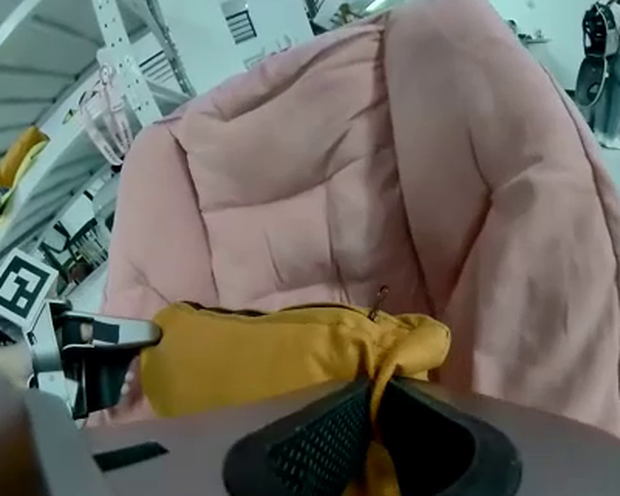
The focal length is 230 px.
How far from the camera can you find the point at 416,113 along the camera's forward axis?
0.211 m

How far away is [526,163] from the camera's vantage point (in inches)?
4.08

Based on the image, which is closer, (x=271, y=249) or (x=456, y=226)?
(x=456, y=226)

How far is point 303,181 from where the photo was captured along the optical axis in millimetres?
347

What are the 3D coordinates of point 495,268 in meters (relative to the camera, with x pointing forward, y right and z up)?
(0.115, 0.115, -0.011)

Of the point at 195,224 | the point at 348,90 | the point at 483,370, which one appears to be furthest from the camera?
the point at 195,224

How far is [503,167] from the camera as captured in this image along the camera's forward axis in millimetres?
122

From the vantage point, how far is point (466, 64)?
144 mm

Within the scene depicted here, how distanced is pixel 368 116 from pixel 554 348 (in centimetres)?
31.5

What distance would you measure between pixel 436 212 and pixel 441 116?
9.3cm

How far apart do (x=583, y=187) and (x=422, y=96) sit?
17.9 cm

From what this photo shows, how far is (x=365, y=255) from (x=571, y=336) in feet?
0.777

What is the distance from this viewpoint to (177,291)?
1.275 ft

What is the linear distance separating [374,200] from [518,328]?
223mm

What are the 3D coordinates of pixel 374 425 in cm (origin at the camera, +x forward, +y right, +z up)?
(9.0, 2.6, -8.5)

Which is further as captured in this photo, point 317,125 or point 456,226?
point 317,125

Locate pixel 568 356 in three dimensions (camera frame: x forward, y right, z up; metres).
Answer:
(0.060, 0.121, -0.053)

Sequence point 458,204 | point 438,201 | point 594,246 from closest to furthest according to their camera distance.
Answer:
point 594,246
point 458,204
point 438,201

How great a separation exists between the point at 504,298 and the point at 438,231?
4.58 inches

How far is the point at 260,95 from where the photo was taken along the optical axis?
32.1cm

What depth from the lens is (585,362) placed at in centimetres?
5.2

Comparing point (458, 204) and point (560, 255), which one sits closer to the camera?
point (560, 255)

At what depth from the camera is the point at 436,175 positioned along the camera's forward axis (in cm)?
19.7
